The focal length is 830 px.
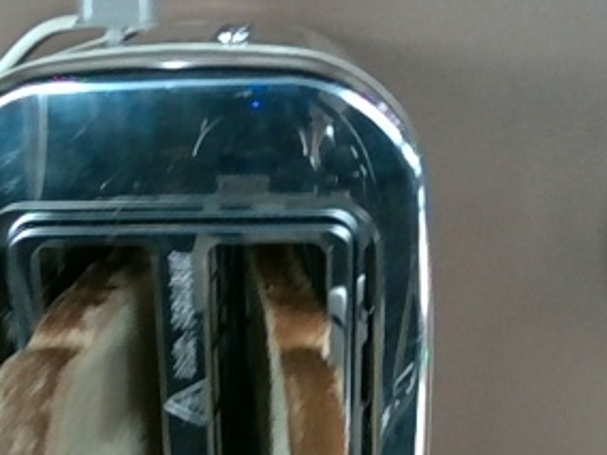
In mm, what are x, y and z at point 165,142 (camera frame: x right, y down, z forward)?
(-40, -25, 235)

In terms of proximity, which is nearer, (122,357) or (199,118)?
(199,118)

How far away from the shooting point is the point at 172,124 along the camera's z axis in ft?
0.767

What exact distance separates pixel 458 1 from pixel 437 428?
9.08 inches

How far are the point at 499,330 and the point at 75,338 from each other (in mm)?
276

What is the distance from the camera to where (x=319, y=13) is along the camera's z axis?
405 millimetres

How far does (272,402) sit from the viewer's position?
26.2 centimetres

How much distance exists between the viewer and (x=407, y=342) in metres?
0.261

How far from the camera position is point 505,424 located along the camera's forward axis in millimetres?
473

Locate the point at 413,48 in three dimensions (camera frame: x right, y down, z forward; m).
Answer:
(0.053, -0.088, 0.412)

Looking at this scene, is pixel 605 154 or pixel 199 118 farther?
pixel 605 154

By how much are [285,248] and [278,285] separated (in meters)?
0.013

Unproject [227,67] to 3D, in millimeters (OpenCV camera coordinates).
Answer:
(-22, -46, 234)

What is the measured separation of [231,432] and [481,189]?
206 mm

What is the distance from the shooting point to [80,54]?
0.788 ft

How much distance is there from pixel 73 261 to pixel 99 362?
0.036 m

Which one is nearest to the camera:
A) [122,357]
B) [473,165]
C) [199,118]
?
[199,118]

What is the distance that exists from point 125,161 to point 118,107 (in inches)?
0.61

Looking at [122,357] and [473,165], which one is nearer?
[122,357]

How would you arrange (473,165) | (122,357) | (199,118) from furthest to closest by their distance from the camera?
(473,165) > (122,357) > (199,118)

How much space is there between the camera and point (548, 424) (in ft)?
1.557

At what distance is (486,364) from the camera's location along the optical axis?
0.462 metres

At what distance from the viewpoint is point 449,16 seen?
0.409m
